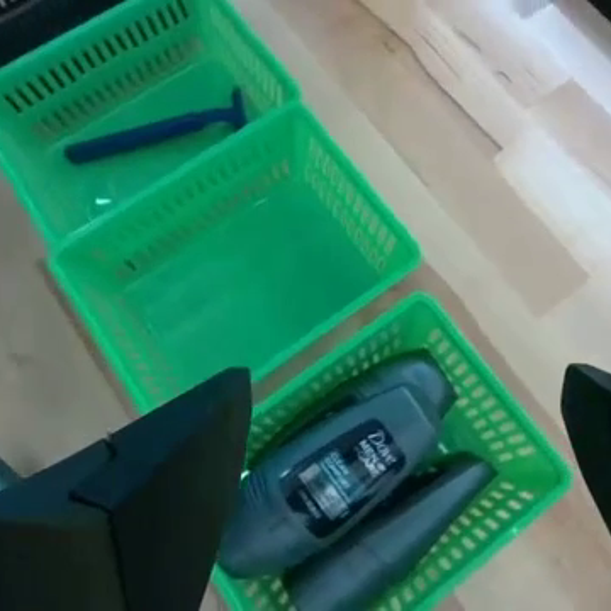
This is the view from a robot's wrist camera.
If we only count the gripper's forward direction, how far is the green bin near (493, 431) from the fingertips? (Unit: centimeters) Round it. 14
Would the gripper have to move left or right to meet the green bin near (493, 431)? right
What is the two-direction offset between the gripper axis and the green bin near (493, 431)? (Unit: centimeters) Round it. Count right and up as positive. 5, -10
